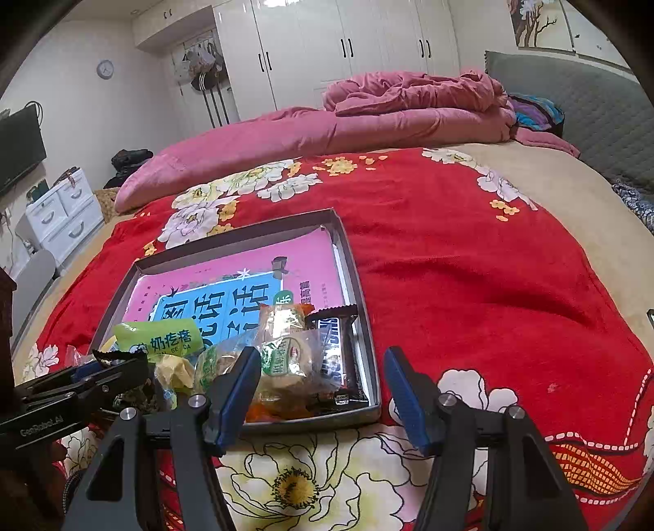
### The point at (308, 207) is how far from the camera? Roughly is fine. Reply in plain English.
The estimated depth of the point at (308, 207) from the camera is 34 centimeters.

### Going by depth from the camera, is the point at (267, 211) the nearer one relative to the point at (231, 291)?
No

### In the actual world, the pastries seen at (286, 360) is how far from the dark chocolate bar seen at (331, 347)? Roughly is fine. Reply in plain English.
The Euclidean distance from the pastries seen at (286, 360) to the dark chocolate bar seen at (331, 347) measures 4 centimeters.

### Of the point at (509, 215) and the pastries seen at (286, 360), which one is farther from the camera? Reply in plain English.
For the pastries seen at (286, 360) versus the point at (509, 215), the deeper object is the point at (509, 215).

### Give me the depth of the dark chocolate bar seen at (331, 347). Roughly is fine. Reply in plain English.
Looking through the camera, the dark chocolate bar seen at (331, 347) is about 17 centimeters away.

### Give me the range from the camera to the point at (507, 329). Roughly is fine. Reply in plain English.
Seen from the camera, the point at (507, 329) lies at a depth of 17 centimeters.

